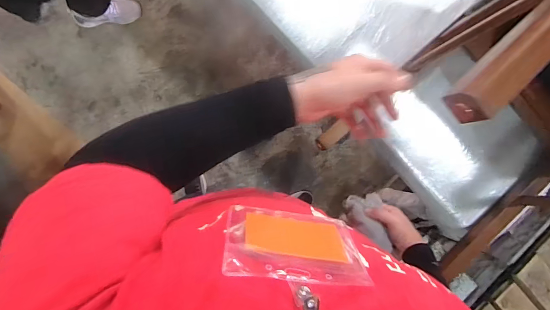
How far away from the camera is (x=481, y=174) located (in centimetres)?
83.8

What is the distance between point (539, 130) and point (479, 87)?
24.87 inches

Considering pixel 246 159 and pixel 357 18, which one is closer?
pixel 357 18

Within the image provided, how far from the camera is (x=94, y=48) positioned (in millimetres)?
1452

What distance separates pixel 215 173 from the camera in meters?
1.466

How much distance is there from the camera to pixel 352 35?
2.668 ft

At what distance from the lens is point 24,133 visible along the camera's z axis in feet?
4.664

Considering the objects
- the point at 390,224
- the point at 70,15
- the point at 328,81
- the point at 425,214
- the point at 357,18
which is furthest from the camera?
the point at 70,15

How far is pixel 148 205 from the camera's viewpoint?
28.8 cm

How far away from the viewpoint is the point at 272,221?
28.3cm

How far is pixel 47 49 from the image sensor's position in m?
1.398

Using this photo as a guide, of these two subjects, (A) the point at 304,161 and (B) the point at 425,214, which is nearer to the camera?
(B) the point at 425,214

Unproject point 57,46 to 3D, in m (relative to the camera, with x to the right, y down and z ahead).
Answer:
(-0.887, -0.442, 1.405)

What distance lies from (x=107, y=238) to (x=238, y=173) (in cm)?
122.9

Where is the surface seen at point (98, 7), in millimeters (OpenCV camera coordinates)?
(-677, -564, 1320)

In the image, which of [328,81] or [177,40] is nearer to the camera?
[328,81]

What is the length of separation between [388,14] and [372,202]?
45.5 cm

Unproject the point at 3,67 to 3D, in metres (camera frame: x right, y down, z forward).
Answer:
(-1.113, -0.359, 1.414)

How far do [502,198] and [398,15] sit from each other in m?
0.517

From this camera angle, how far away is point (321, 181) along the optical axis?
1515 mm

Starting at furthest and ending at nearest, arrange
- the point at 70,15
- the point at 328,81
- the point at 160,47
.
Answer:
1. the point at 160,47
2. the point at 70,15
3. the point at 328,81

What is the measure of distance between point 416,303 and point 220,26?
4.712ft

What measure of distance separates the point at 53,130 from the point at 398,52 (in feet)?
4.524
